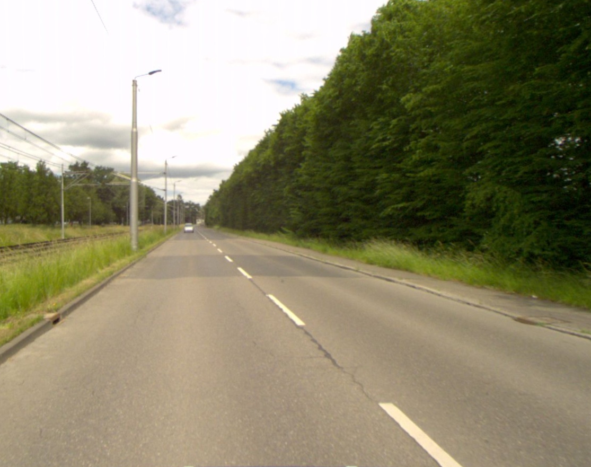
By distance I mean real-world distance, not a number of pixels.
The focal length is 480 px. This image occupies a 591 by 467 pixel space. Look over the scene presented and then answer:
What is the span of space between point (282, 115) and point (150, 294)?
3642 cm

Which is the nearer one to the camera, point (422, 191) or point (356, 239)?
point (422, 191)

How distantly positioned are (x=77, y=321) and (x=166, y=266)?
9931 millimetres

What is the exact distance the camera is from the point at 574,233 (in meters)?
13.6

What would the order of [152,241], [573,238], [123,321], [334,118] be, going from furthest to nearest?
1. [152,241]
2. [334,118]
3. [573,238]
4. [123,321]

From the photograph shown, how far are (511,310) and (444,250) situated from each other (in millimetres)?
9382

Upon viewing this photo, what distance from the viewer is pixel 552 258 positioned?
1480 centimetres

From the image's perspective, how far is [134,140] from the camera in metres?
22.7

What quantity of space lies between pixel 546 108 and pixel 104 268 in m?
13.1

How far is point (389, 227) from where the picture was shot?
25506mm

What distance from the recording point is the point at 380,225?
2564cm

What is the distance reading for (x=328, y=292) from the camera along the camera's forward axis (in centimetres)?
1175

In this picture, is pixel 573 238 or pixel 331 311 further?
pixel 573 238

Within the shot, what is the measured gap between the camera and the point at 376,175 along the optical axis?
24968mm

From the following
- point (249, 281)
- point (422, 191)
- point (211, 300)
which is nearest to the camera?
point (211, 300)

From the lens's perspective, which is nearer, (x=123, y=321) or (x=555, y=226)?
(x=123, y=321)

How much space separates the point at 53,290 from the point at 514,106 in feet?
48.2

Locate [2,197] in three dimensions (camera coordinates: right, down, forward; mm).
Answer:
(-45876, -5628, 67372)

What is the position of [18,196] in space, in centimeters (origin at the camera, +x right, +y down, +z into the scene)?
(-4391, -582, 6857)

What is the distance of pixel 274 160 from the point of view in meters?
49.9

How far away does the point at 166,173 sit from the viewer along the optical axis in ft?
173

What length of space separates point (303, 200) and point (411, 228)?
53.5 ft

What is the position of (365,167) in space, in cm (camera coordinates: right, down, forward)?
(324, -343, 2638)
